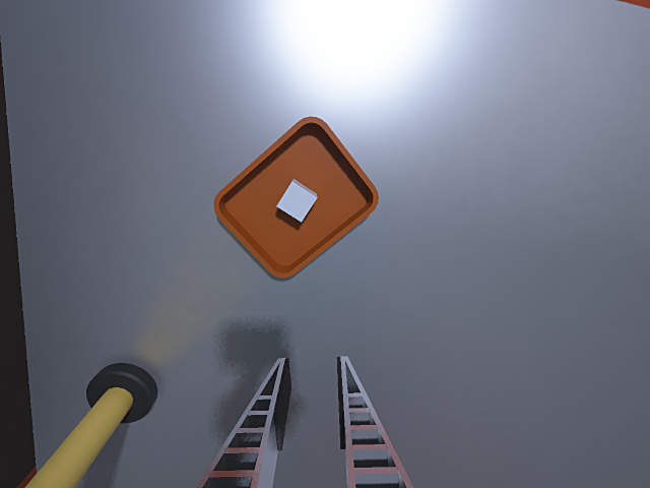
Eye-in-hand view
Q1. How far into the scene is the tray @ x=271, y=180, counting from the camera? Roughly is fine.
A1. Close to 384 millimetres.

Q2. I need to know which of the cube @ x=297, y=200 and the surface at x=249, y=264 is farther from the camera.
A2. The surface at x=249, y=264, by depth.

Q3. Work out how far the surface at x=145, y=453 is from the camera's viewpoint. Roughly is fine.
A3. I'd say 500 millimetres.

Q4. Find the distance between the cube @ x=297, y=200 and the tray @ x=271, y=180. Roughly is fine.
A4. Around 50 millimetres, point to point.

